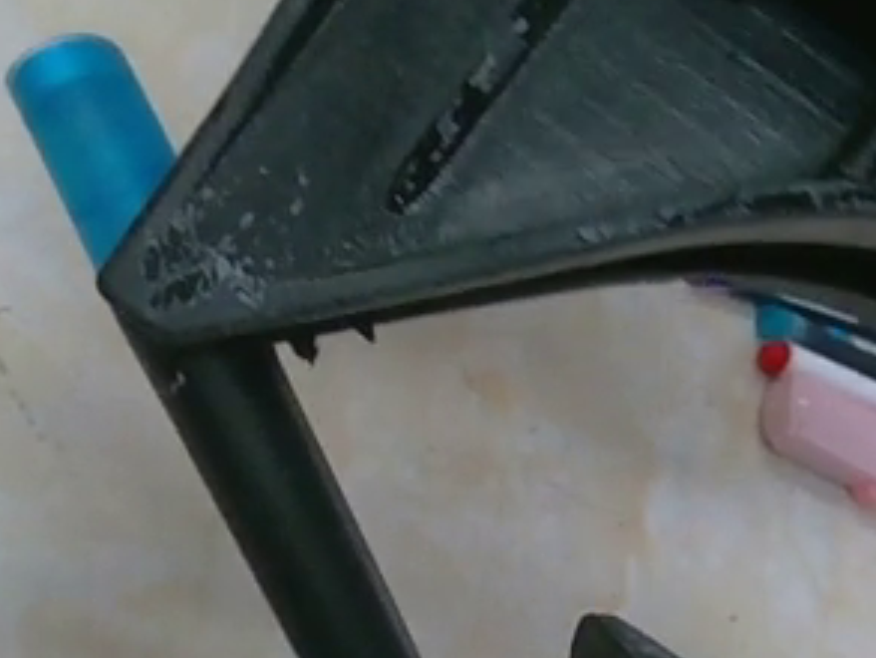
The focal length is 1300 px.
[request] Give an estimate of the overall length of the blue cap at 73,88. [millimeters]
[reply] 24 millimeters.
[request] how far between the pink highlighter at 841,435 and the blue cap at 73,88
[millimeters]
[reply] 262 millimeters.
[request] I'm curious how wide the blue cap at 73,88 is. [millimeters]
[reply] 15 millimeters.
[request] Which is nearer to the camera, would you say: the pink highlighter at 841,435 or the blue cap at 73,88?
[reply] The blue cap.
